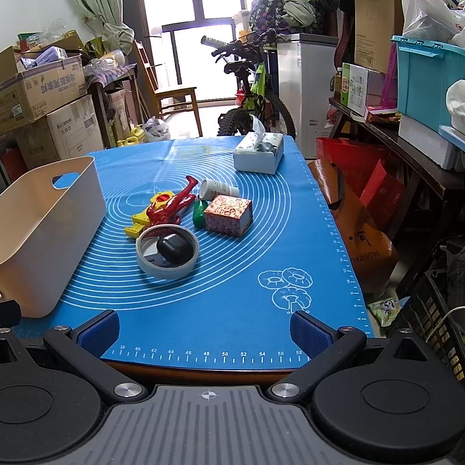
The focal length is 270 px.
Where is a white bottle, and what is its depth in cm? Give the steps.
Location: (218, 189)
Edge pixels: (199, 189), (238, 189)
Size in the image = 238 - 199 = 39 px
True size: about 6.8 cm
Distance = focal length * true size / size in the image = 270 * 6.8 / 39 = 47.1 cm
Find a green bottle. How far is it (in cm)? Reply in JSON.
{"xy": [199, 216], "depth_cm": 41.3}
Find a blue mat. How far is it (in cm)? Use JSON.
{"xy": [228, 286], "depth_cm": 33.2}
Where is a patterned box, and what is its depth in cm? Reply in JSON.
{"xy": [229, 215], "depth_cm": 38.1}
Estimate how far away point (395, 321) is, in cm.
62.3
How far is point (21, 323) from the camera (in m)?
0.31
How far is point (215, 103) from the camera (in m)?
2.79
